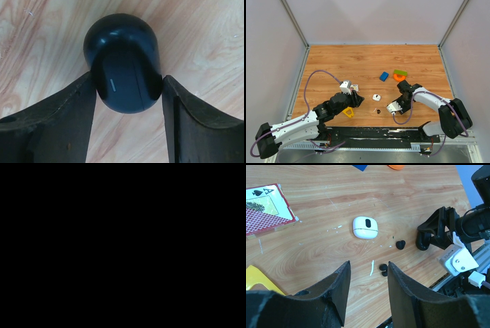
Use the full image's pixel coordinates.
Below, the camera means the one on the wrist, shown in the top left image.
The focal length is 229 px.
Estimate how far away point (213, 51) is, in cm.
14.5
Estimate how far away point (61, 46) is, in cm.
13.4
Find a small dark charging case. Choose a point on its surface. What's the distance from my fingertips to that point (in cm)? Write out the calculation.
Where the fingertips would meet: at (128, 78), depth ~ 14.9 cm
Small dark charging case: at (121, 44), depth ~ 11.3 cm
Forward = object depth - fingertip depth = 11.3 - 14.9 = -3.6 cm
Right of the fingertips ~ -0.2 cm
Down from the fingertips ~ -2.1 cm
Total distance = sqrt(forward**2 + right**2 + down**2) = sqrt((-3.6)**2 + (-0.2)**2 + (-2.1)**2) = 4.2 cm
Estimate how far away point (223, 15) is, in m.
0.130
